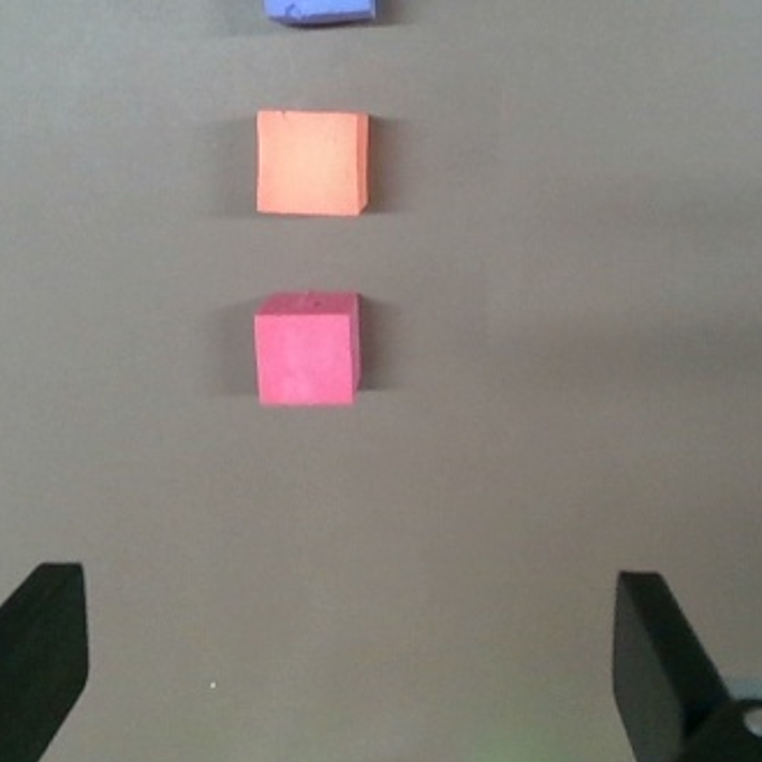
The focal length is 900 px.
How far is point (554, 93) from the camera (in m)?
0.584
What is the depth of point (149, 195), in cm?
60.4
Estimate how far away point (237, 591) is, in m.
0.663
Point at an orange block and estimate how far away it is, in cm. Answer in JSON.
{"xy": [311, 151], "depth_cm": 53.6}
